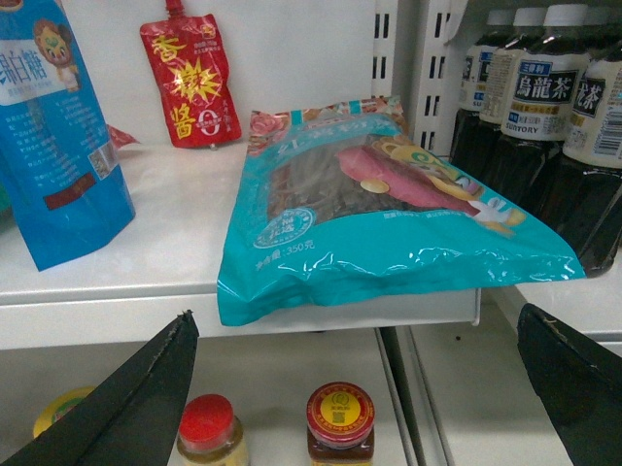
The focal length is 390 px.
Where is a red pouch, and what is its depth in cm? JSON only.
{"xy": [190, 83], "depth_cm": 47.8}
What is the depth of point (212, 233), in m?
0.306
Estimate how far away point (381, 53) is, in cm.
51.1
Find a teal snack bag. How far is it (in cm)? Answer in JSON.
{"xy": [369, 223], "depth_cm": 23.3}
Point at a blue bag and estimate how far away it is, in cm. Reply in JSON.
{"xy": [53, 126], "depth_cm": 25.6}
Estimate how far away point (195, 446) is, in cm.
37.2
